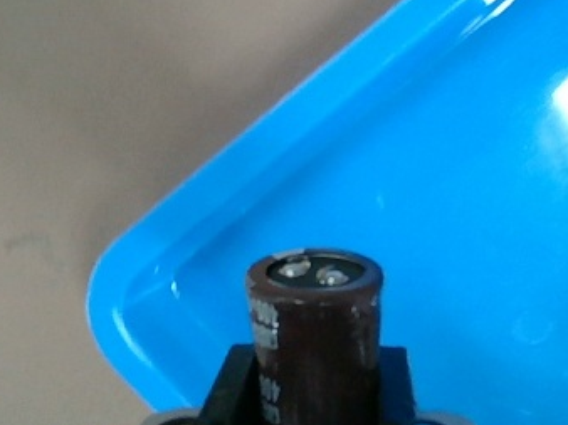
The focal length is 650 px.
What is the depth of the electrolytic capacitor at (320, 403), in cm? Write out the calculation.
Real span ≈ 2.5 cm
Opposite edges: (261, 403), (378, 403)
Apparent span = 378 − 261 = 117 px
Distance = focal length × real span / apparent span = 650 × 2.5 / 117 = 13.9 cm
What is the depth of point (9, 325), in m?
0.276
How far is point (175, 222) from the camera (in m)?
0.227
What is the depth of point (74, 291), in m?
0.271
